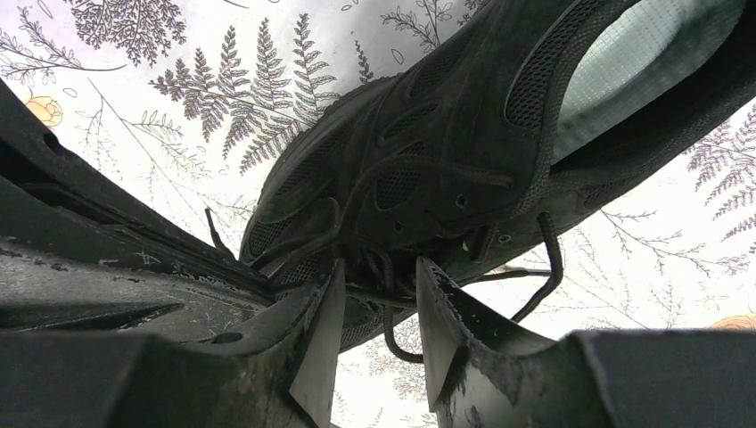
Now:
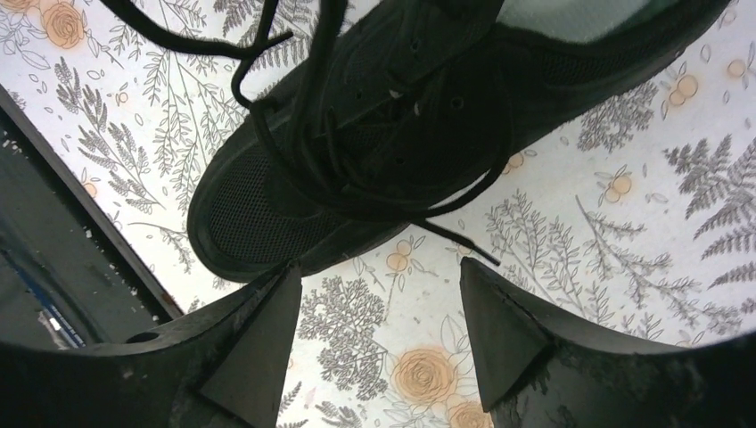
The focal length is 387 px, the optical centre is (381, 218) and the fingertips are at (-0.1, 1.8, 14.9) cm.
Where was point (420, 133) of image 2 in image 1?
[470, 261]
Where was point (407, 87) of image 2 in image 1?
[456, 234]
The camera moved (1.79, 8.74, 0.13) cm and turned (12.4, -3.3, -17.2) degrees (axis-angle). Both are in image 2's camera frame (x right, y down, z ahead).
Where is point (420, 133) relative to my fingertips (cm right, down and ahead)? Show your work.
Match in image 1: (470, 261)
Lens distortion: small
With the camera's turn undone = (470, 261) rotated by (-12.4, 3.3, 17.2) degrees = (468, 380)
Disparity in y = 380 - 133 = 247 px
Pixels from centre = 380 - 218 = 162 px
Depth = (focal length × move down - pixels from centre × move ahead) / disparity = (387 × 8.74 - 162 × 0.13) / 247 = (3382.38 - 21.06) / 247 = 3361.32 / 247 = 13.6 cm
Right of the camera = (x - centre x) × depth / focal length = (420 - 381) × 13.6 / 387 = 1.4 cm
Down from the camera = (y - centre y) × depth / focal length = (133 - 218) × 13.6 / 387 = -3.0 cm
Offset = (right, down, depth) - fingertips = (1.4, -3.0, 13.6) - (-0.1, 1.8, 14.9) = (1.5, -4.8, -1.3) cm
Between the fingers? no
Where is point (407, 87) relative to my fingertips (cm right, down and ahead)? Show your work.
Match in image 1: (456, 234)
Lens distortion: small
With the camera's turn undone = (456, 234) rotated by (-12.4, 3.3, 17.2) degrees = (461, 346)
Disparity in y = 346 - 87 = 259 px
Pixels from centre = 346 - 218 = 128 px
Depth = (focal length × move down - pixels from centre × move ahead) / disparity = (387 × 8.74 - 128 × 0.13) / 259 = (3382.38 - 16.64) / 259 = 3365.74 / 259 = 13.0 cm
Right of the camera = (x - centre x) × depth / focal length = (407 - 381) × 13.0 / 387 = 0.9 cm
Down from the camera = (y - centre y) × depth / focal length = (87 - 218) × 13.0 / 387 = -4.4 cm
Offset = (right, down, depth) - fingertips = (0.9, -4.4, 13.0) - (-0.1, 1.8, 14.9) = (1.0, -6.2, -1.9) cm
Between the fingers? no
